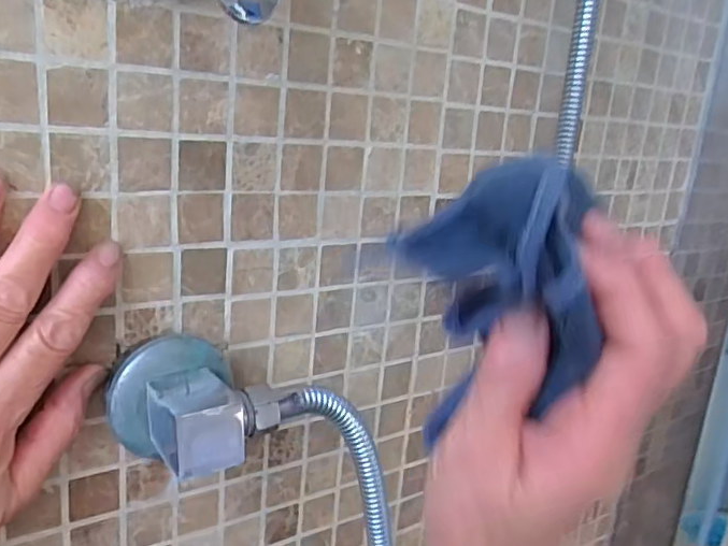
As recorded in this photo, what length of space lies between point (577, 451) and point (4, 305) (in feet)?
0.709

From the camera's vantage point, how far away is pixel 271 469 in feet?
1.189

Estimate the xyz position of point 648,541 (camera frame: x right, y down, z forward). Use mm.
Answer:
(310, 294, 682)

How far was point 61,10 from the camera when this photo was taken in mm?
236

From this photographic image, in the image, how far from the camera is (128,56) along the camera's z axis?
25.5cm

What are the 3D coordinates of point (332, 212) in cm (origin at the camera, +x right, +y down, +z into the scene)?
(-1.8, -3.4, 34.1)

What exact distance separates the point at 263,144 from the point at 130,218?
7.6cm

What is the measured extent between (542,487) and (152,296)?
0.192m

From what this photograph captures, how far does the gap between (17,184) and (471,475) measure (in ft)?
0.705

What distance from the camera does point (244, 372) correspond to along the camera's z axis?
33.3 cm

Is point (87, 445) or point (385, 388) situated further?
point (385, 388)

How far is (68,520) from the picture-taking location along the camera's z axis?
29.3 centimetres

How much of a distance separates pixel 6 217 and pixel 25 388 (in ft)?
0.233

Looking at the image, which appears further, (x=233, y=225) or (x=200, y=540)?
(x=200, y=540)

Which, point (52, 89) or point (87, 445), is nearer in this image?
point (52, 89)

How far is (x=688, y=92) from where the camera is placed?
51.0 cm

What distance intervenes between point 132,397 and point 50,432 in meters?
0.037

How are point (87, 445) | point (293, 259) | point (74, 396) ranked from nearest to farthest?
point (74, 396) < point (87, 445) < point (293, 259)

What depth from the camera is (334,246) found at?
348 millimetres

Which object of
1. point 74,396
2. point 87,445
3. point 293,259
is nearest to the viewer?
point 74,396

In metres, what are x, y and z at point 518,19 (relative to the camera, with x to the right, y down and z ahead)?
(0.096, -0.157, 0.382)

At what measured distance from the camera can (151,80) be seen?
0.863ft

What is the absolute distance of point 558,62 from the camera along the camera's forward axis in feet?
1.333
